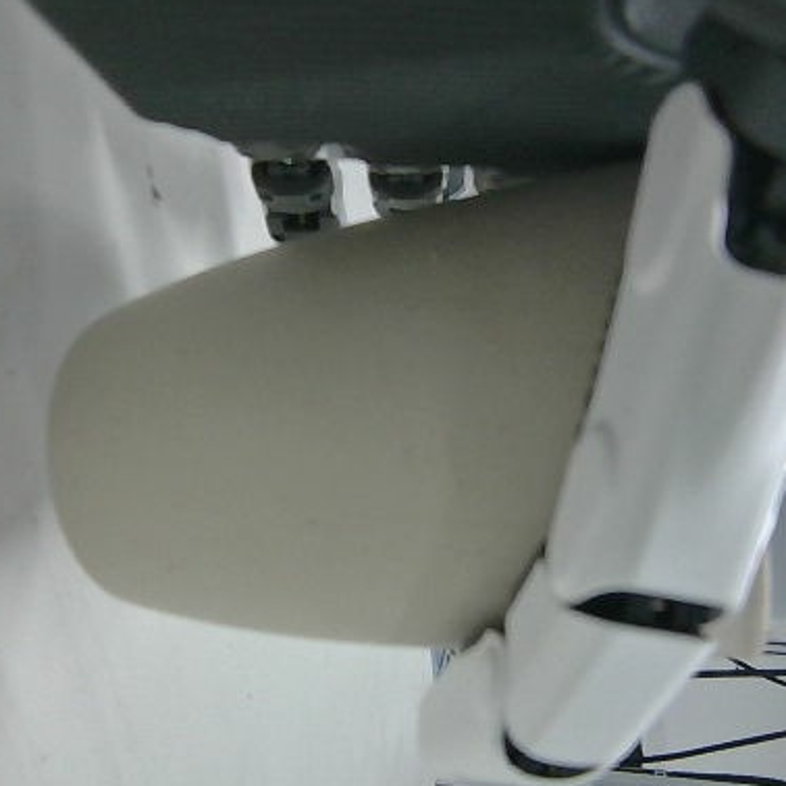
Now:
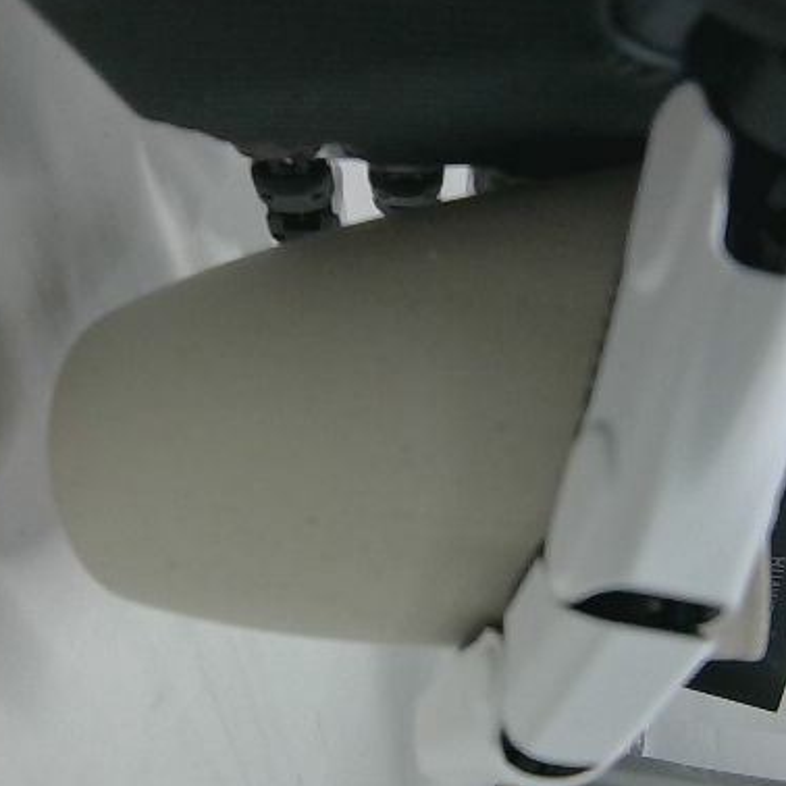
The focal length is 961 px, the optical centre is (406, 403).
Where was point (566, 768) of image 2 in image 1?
on the gripper
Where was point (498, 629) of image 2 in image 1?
on the gripper
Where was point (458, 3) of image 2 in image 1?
on the gripper
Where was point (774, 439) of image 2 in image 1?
on the gripper
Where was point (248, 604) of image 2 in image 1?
moved
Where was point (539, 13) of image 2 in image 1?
on the gripper
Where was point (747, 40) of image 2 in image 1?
on the gripper
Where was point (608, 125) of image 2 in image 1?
on the gripper
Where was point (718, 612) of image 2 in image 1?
on the gripper
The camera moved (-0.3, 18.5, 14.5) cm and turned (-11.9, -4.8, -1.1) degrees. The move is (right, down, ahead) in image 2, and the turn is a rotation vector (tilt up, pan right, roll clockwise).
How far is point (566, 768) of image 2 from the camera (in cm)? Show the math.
Same point in image 1: it moves with the camera, so can't triangulate
Depth ~ 10.4 cm
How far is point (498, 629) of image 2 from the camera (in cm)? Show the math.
Same point in image 1: it moves with the camera, so can't triangulate
Depth ~ 11.4 cm
